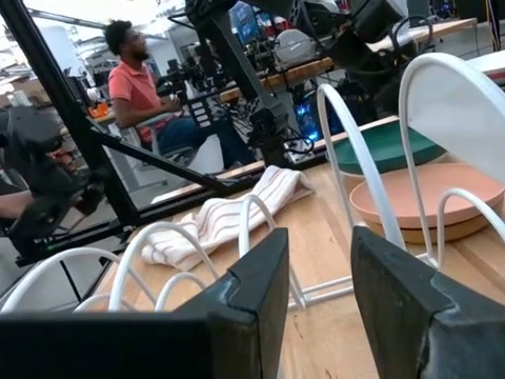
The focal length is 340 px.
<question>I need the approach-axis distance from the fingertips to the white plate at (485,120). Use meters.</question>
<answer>0.053 m.</answer>
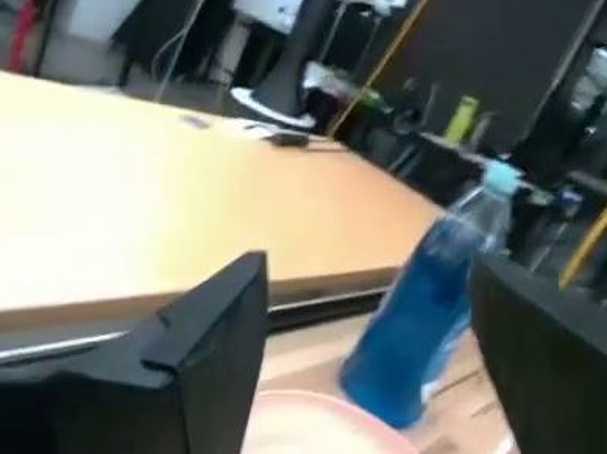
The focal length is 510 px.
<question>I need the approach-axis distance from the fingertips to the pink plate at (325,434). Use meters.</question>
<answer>0.238 m.</answer>
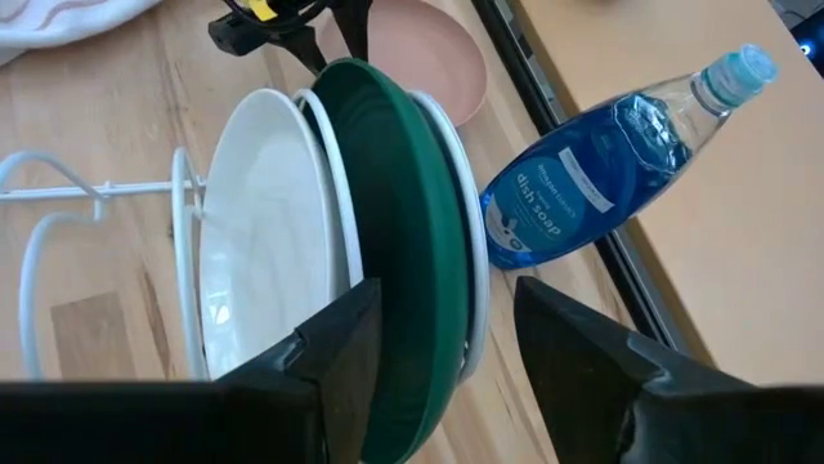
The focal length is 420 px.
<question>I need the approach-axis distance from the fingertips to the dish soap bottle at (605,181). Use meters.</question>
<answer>0.205 m.</answer>
